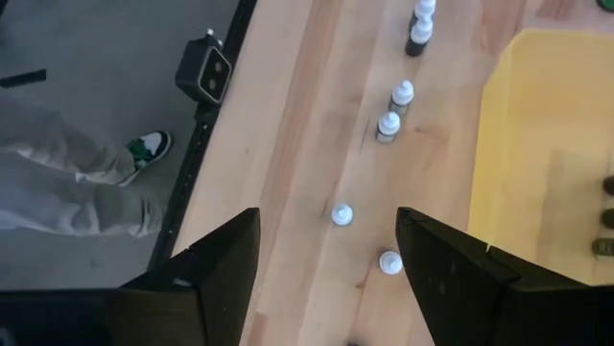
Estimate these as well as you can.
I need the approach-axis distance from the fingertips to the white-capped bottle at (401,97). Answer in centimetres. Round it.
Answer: 18 centimetres
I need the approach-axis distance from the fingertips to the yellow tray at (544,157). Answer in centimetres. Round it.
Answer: 17 centimetres
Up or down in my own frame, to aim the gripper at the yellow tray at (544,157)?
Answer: down
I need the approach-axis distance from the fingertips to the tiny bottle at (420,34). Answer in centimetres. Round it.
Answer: 21 centimetres
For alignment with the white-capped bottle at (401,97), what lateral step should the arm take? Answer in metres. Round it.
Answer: 0.07 metres right
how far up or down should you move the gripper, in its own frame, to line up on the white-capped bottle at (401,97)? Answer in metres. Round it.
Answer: 0.02 metres up
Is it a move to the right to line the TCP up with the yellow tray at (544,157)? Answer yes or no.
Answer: yes
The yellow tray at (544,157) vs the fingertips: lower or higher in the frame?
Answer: higher
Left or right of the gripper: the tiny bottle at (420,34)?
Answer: right
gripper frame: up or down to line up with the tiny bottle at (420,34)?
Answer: up
